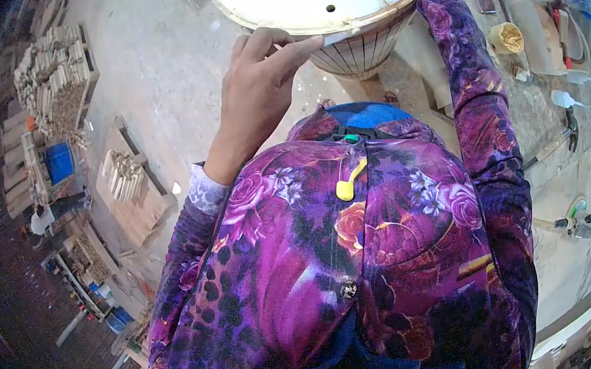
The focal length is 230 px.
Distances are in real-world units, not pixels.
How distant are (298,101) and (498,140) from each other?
1100 mm

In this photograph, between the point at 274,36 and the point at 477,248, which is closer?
the point at 477,248

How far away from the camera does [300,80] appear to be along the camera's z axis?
113.5cm

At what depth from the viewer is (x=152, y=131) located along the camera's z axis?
1532 mm

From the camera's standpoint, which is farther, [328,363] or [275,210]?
[275,210]

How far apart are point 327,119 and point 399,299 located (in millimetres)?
237

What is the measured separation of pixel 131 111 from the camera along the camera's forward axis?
4.962 feet

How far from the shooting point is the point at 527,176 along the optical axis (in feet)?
0.916

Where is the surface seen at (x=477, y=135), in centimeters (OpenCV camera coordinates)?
(18.9, -5.4, 18.0)

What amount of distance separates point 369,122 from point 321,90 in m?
0.949

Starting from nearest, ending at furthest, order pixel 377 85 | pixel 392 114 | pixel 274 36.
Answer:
pixel 274 36
pixel 392 114
pixel 377 85

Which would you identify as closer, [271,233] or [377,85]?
[271,233]

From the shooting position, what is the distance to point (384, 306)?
0.400 feet

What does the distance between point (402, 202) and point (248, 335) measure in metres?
0.143

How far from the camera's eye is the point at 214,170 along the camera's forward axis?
247 mm

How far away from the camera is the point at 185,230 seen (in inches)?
11.01

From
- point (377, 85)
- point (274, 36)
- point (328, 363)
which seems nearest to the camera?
point (328, 363)

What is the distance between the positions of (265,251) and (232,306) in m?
0.048

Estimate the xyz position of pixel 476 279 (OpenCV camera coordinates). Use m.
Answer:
(0.124, 0.065, 0.110)

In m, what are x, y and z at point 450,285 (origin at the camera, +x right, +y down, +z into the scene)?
(0.103, 0.067, 0.116)

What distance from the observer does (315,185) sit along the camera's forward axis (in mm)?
173

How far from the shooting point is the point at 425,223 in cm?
14.0

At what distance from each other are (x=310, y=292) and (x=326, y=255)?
0.088 feet
